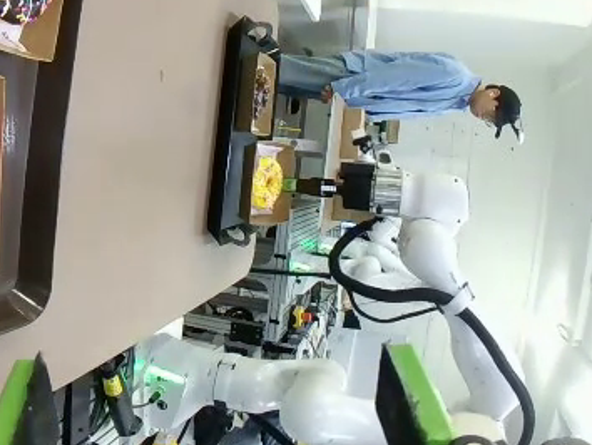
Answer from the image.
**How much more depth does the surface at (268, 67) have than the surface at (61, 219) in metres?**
0.5

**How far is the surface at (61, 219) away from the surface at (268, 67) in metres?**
0.6

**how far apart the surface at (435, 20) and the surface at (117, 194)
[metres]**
4.6

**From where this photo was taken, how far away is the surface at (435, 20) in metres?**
4.7

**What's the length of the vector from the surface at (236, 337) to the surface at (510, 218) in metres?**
3.0

